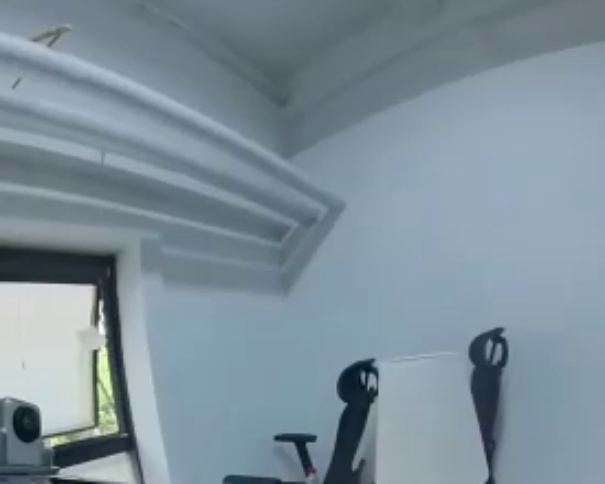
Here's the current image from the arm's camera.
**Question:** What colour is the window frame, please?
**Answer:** The window frame is black.

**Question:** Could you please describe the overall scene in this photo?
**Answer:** The photo shows the upper part of an indoor room with pale walls and large pipes or ducts running along the left side near the ceiling. There is a dark-framed window at the lower left, with a small camera-like device in front of it. Office chairs and a plain white panel-like object stand near the bottom right.

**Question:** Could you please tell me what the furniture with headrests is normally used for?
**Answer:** Sitting on, usually at a desk.

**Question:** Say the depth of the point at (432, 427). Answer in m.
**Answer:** 0.32 m

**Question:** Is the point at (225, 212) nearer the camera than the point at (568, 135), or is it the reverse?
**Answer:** the point at (568, 135)

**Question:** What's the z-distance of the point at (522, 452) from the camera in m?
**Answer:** 1.09 m

